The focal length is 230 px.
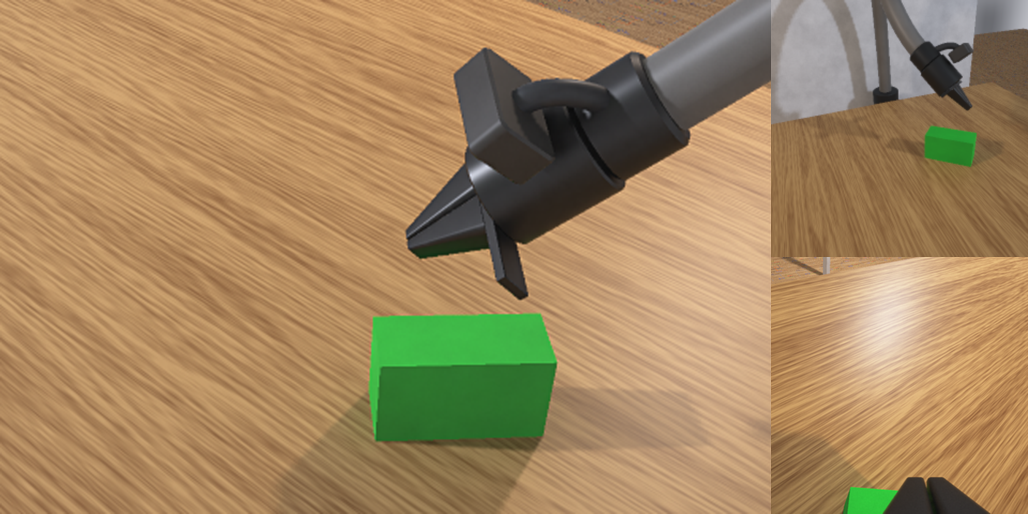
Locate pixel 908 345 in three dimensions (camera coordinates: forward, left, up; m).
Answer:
(0.349, -0.014, 0.060)

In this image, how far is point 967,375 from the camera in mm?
341

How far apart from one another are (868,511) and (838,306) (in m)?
0.312

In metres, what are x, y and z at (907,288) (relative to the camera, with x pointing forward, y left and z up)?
(0.454, -0.015, 0.190)

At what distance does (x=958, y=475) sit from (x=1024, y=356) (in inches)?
10.65

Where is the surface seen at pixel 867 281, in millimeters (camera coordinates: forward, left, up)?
(434, 60, 197)

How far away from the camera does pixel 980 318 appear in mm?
454

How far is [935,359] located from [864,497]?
0.239 metres

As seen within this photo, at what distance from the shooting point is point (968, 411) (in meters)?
0.299

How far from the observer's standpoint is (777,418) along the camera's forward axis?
0.228 m

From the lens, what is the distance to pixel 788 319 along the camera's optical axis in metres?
0.318

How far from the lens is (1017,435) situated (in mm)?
296

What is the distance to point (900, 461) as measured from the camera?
0.235 metres

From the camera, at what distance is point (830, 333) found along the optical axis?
32.3cm

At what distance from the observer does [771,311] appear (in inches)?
12.59

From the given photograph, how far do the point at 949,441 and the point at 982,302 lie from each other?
358 mm

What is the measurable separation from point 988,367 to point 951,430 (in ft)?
0.470

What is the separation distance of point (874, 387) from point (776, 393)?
0.110 meters
